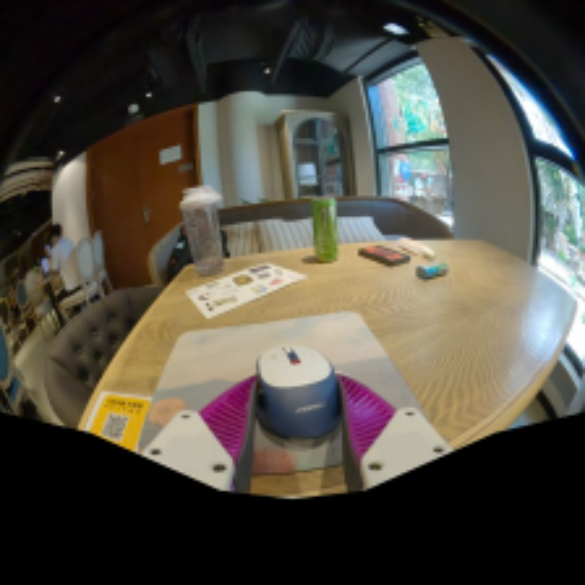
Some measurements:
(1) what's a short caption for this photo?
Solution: gripper at a wooden café-style table
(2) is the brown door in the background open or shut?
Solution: shut
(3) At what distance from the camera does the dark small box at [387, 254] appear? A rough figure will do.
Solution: 51 cm.
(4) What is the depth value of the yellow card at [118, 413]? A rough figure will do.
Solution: 16 cm.
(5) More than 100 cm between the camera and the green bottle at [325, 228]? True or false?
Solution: False.
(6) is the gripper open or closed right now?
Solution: partly open, around an object
